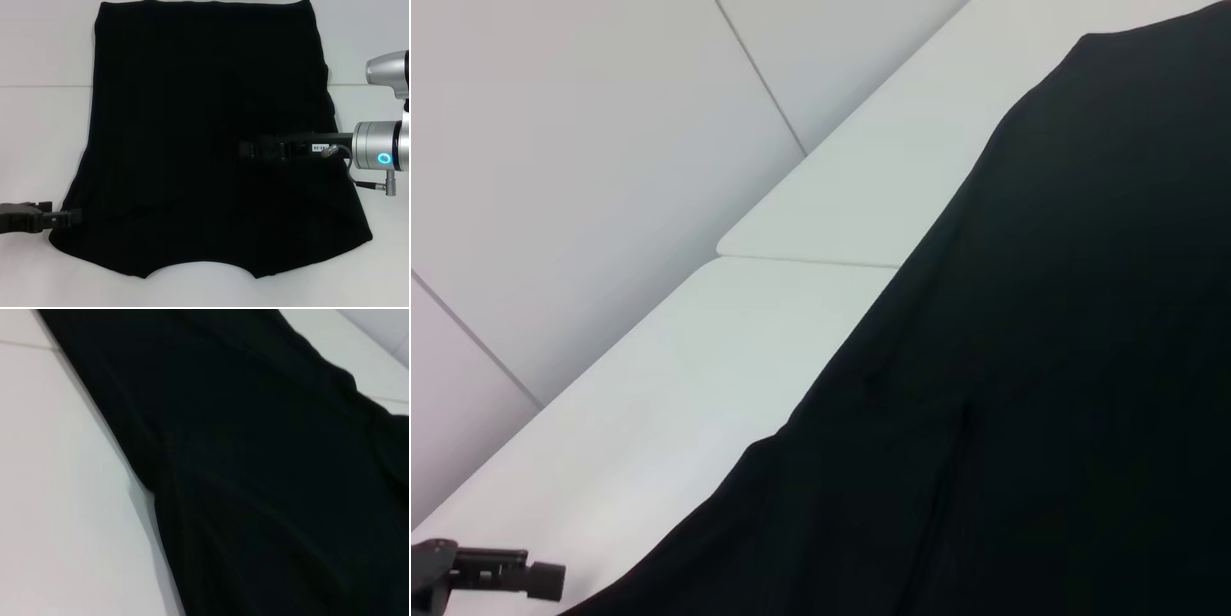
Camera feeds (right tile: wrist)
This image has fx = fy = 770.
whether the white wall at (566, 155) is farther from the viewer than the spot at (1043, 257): Yes
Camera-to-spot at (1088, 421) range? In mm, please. Roughly 359mm from the viewpoint.
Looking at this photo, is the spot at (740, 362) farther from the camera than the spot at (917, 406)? Yes
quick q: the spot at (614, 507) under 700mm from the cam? Yes
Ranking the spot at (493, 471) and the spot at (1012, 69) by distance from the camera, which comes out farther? The spot at (1012, 69) is more distant.
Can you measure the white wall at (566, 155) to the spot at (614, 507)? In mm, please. Close to 362mm.
